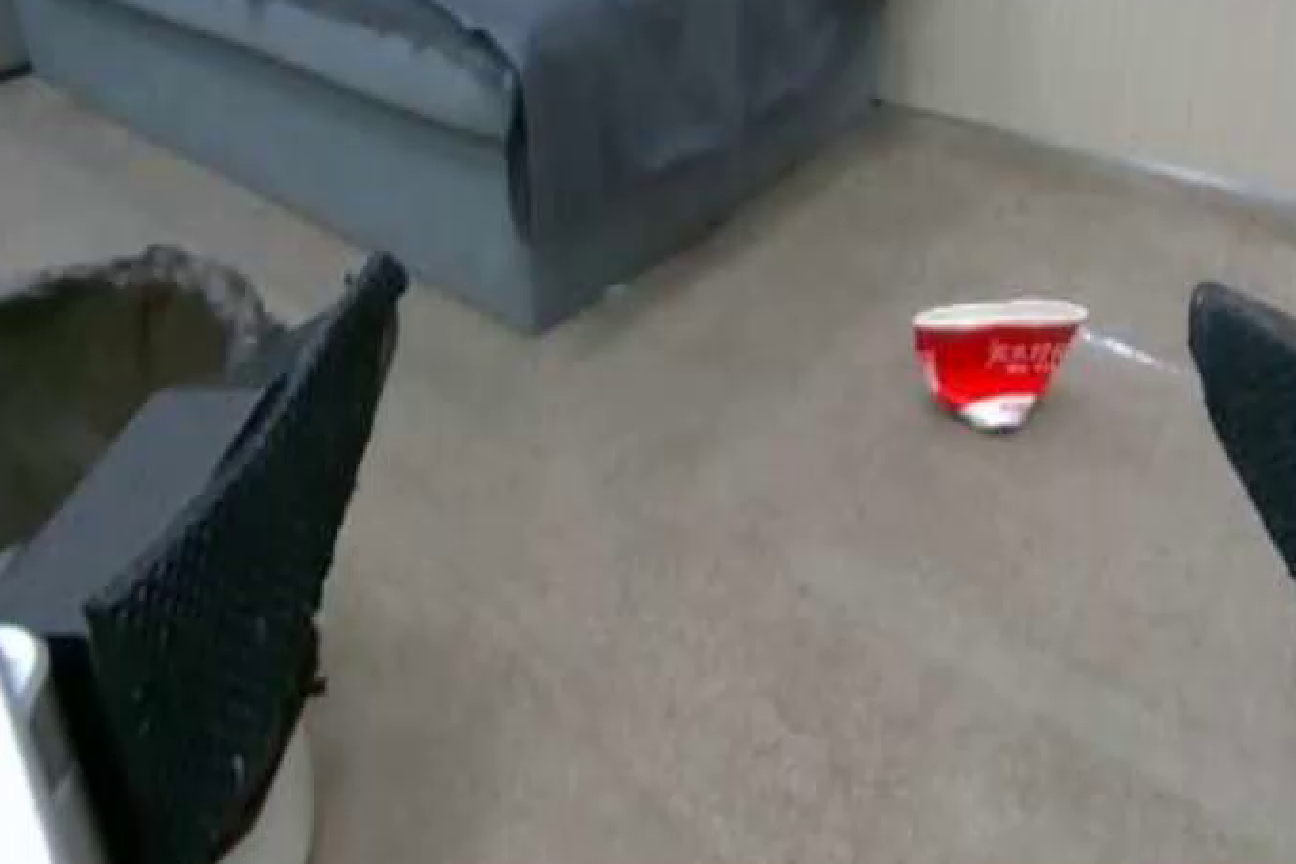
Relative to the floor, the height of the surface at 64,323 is 23cm.
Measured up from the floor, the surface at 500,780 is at 0cm.
